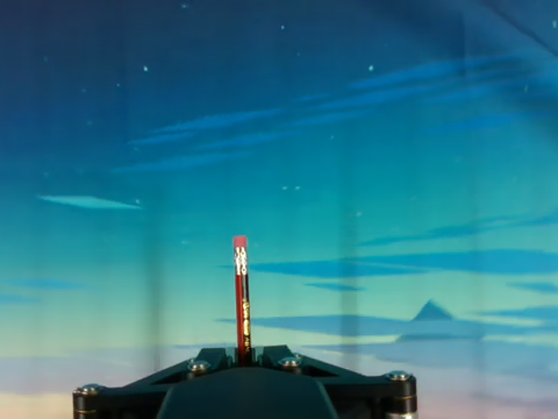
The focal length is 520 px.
Input: In the actual world, the spot at pixel (x=478, y=380) is how far from the spot at pixel (x=68, y=43), in centimetres?
Output: Roughly 34.2 centimetres.
Input: For this image, is the spot at pixel (x=417, y=253) less than 70 centimetres away from the camera?
Output: Yes.
Input: What's the camera depth reading for the spot at pixel (x=214, y=175), in centimetres?
Output: Roughly 34.0 centimetres.
